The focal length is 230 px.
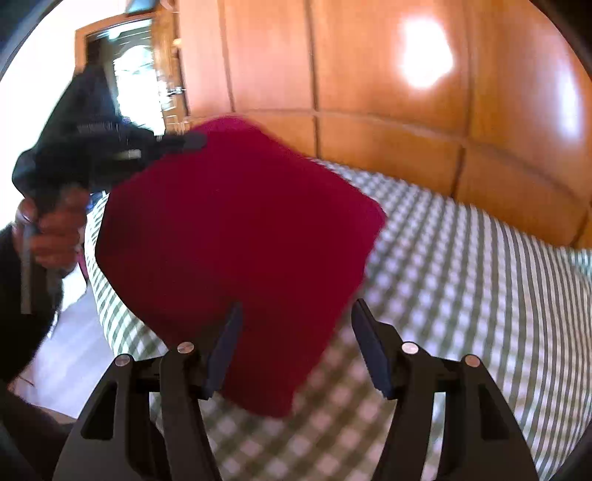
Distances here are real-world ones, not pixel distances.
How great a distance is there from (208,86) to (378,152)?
780mm

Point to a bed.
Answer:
(463,296)

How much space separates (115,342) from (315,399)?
289mm

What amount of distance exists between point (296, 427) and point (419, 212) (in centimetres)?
37.2

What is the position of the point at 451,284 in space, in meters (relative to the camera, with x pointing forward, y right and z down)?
(0.238, 0.201, 0.051)

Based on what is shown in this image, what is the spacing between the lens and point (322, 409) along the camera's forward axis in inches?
6.16

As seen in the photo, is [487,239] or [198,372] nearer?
[198,372]

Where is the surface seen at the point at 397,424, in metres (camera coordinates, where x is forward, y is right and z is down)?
(0.040, 0.026, 0.046)

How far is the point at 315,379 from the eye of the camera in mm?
180

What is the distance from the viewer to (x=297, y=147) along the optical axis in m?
0.678

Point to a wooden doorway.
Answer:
(130,74)

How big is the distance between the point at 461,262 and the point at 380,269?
133 mm

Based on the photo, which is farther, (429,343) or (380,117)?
(380,117)

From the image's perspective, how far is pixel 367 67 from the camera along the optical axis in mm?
396

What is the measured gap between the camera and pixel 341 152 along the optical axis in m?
0.590

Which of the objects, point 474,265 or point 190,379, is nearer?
point 190,379

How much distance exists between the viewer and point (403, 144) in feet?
1.524

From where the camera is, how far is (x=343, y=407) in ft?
0.513

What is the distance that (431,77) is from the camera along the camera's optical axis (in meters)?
0.318
